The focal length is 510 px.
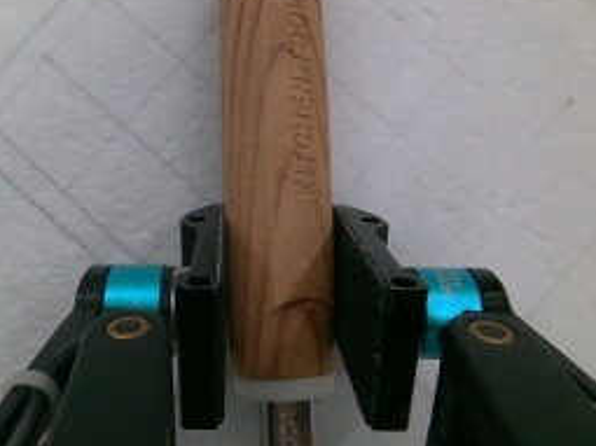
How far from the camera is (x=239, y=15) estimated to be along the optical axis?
91 millimetres

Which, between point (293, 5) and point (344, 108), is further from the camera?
point (344, 108)

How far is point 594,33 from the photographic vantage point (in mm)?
122

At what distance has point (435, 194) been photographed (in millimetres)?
115

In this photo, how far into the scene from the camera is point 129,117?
0.108 metres

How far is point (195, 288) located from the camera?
71 mm

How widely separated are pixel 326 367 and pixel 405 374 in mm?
14

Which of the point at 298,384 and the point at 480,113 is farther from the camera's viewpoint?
the point at 480,113

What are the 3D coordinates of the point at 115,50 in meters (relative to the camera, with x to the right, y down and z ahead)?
(-0.041, -0.039, 0.109)

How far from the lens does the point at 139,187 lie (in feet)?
0.353

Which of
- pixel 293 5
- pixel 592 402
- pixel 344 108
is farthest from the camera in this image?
pixel 344 108

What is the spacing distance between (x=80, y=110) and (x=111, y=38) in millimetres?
18

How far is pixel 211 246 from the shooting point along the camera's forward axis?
0.081m

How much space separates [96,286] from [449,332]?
52 mm

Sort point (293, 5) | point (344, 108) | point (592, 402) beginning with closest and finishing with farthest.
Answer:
point (592, 402)
point (293, 5)
point (344, 108)

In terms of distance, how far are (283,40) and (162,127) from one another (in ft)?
0.118

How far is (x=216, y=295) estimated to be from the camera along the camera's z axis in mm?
71

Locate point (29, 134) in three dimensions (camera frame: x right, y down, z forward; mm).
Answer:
(-59, -20, 105)

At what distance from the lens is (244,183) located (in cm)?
8.7

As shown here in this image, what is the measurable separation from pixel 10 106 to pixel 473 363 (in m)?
0.104

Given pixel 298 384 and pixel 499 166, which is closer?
pixel 298 384

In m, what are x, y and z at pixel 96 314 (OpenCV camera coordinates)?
(-0.030, 0.014, 0.073)

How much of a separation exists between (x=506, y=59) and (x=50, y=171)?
0.341ft
